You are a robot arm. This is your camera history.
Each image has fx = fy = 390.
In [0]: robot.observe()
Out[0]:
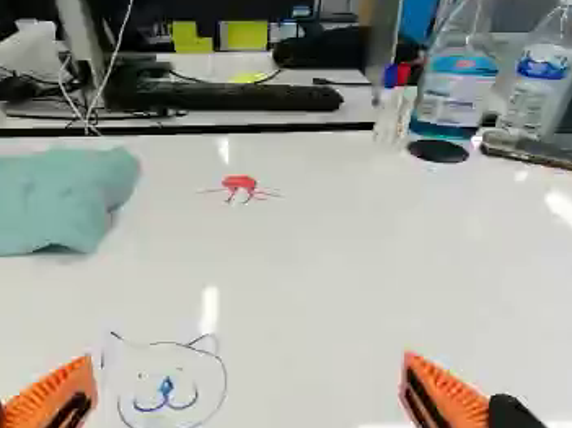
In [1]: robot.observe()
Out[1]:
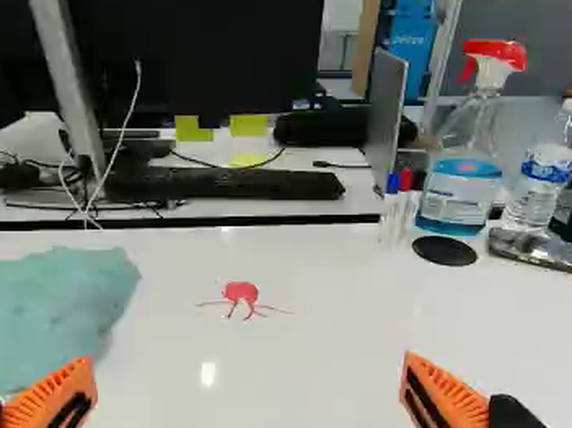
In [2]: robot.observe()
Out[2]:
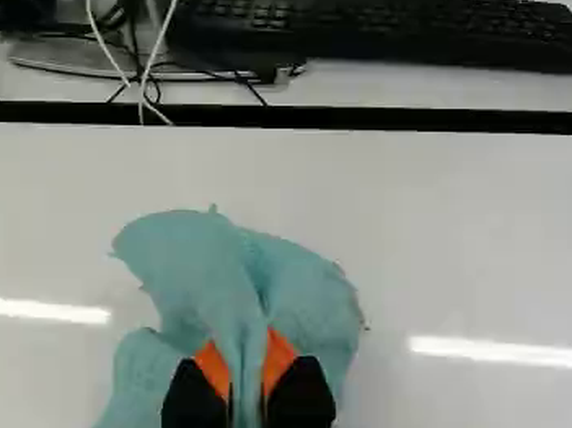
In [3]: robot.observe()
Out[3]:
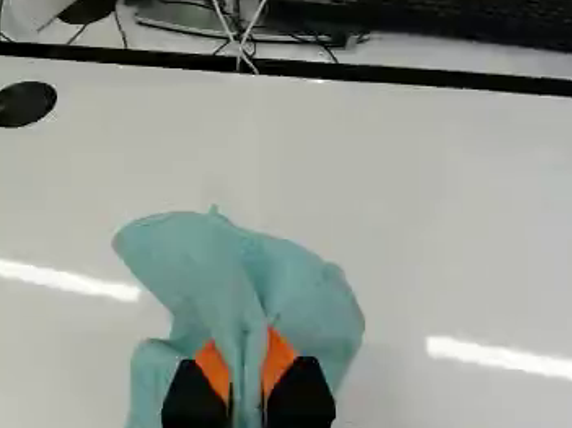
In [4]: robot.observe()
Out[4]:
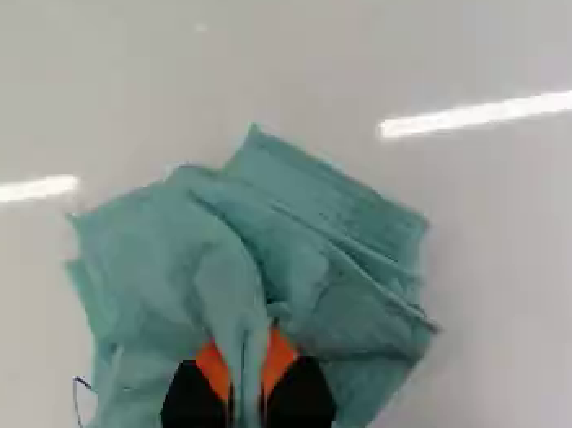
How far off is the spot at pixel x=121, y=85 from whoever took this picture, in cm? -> roughly 25.0 centimetres
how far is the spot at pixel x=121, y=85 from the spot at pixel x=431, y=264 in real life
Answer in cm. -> roughly 21.4 centimetres
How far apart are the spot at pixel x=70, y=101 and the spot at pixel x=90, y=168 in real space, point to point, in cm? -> roughly 4.6 centimetres
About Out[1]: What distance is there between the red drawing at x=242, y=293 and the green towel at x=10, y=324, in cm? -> roughly 26.4 centimetres
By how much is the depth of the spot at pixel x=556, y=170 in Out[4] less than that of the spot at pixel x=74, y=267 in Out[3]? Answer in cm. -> 11.0 centimetres
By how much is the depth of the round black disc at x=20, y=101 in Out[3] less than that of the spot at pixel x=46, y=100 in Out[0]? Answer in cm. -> 27.0 centimetres
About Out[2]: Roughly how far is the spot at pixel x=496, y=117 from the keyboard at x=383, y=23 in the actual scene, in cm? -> roughly 14.9 centimetres
